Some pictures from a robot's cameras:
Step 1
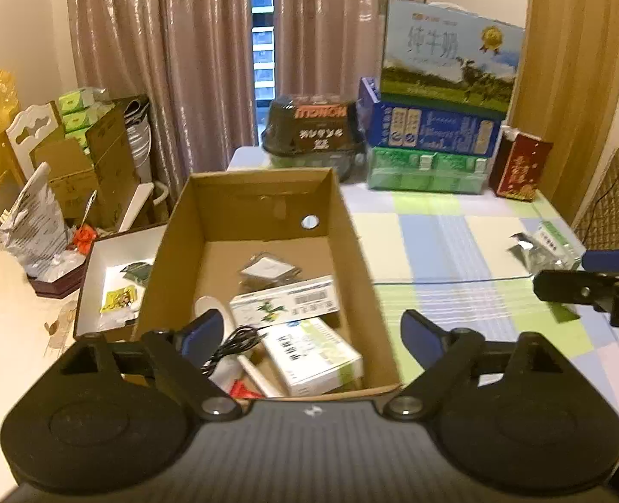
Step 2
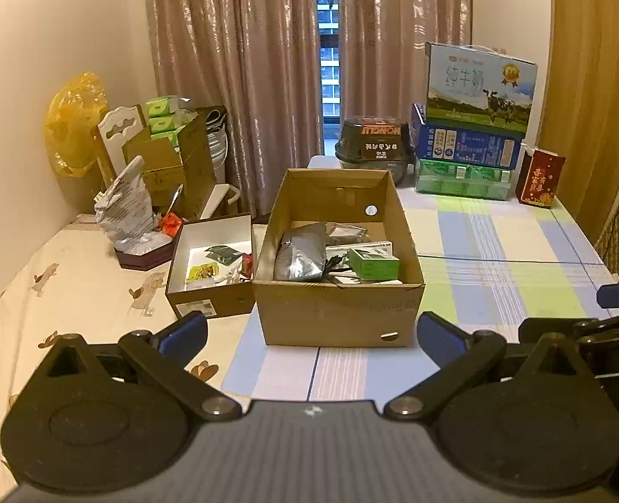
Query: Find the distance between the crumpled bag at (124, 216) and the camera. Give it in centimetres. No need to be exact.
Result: 105 cm
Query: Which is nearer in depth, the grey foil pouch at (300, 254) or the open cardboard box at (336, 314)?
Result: The open cardboard box
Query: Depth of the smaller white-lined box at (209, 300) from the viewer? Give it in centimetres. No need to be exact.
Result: 81 cm
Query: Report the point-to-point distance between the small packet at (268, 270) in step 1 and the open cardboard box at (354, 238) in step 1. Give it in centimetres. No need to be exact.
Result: 13 cm
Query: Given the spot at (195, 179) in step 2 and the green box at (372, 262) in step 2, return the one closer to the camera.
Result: The green box at (372, 262) in step 2
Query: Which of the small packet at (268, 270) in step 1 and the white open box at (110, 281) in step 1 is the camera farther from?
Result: The white open box
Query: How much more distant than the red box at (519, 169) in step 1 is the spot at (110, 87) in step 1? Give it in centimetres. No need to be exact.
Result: 76 cm
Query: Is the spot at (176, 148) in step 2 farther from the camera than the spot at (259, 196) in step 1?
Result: Yes
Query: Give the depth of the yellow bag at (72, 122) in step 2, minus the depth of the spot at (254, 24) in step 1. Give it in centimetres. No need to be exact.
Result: -20 cm
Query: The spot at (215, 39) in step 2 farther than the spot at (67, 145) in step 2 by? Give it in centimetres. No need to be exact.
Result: 36 cm
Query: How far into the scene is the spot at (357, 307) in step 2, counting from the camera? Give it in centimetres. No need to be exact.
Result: 40 cm
